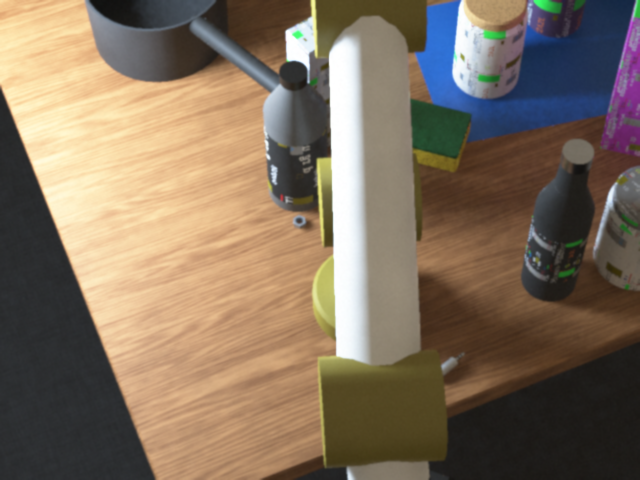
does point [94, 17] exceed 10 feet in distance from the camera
No.
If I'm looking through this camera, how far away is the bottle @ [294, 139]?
Roughly 4.9 feet.
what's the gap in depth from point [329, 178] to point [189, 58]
Roughly 1.2 feet.
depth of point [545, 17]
Roughly 5.6 feet.
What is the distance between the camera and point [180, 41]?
Roughly 5.5 feet.
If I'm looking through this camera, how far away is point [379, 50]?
Roughly 3.9 feet.
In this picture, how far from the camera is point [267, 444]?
Roughly 4.8 feet.
